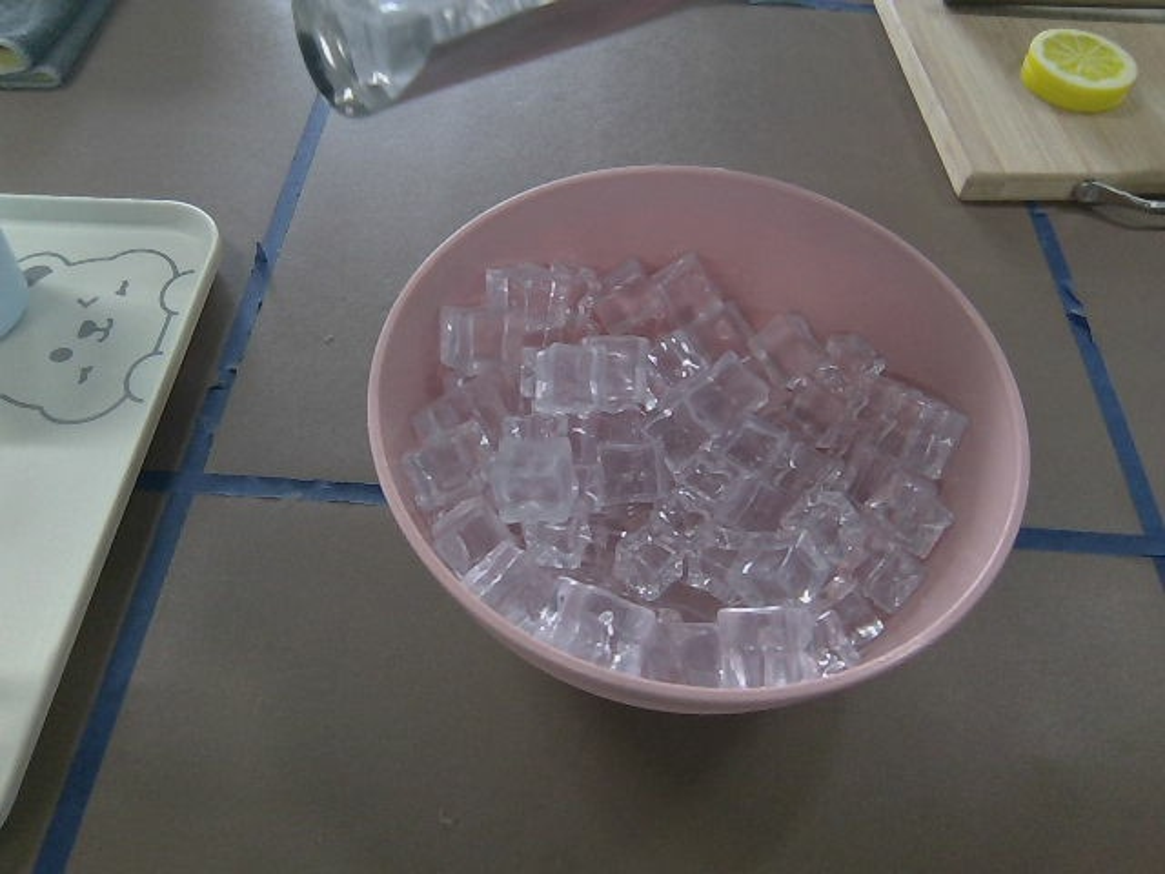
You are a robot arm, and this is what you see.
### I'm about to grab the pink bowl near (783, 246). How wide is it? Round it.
20cm

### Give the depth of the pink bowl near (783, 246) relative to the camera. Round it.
32cm

